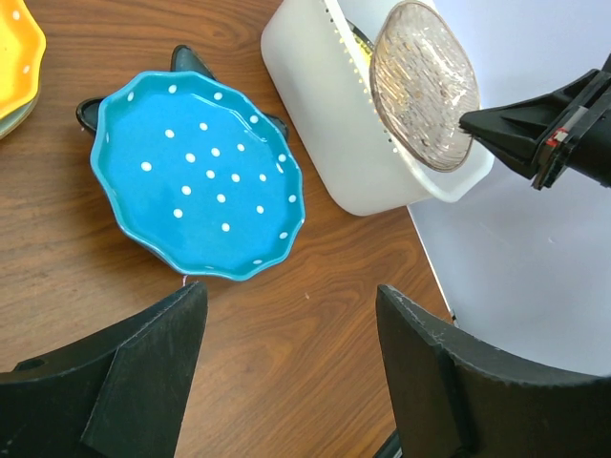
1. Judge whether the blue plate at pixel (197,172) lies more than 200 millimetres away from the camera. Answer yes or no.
Yes
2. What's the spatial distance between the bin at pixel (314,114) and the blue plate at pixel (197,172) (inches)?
Around 7.3 inches
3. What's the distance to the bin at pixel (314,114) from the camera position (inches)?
Around 17.8 inches
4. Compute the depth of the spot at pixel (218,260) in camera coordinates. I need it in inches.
Around 12.2 inches
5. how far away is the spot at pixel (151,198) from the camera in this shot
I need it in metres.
Around 0.291 metres
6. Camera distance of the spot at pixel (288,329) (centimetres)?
Around 40.8 centimetres
